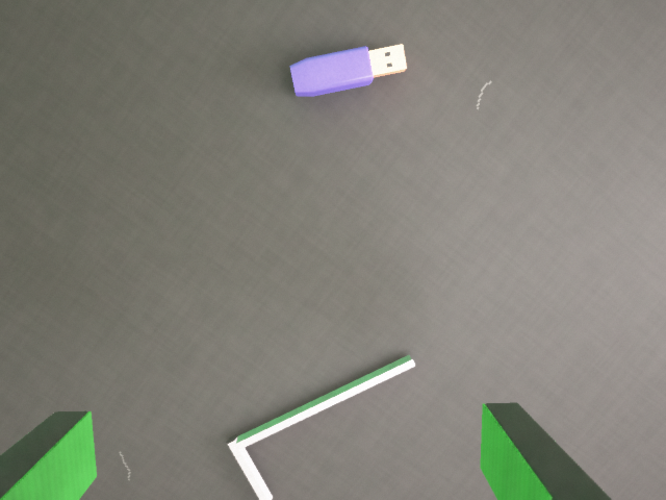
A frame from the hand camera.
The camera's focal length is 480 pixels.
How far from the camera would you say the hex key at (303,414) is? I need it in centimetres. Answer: ~19 centimetres
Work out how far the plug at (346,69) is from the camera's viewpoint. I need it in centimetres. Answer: ~16 centimetres
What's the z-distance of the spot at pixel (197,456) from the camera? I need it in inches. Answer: ~8 inches
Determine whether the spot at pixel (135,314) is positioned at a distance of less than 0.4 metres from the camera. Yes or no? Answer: yes
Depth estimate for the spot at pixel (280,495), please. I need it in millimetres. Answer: ~196 millimetres
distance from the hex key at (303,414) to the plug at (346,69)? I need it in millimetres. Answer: ~127 millimetres
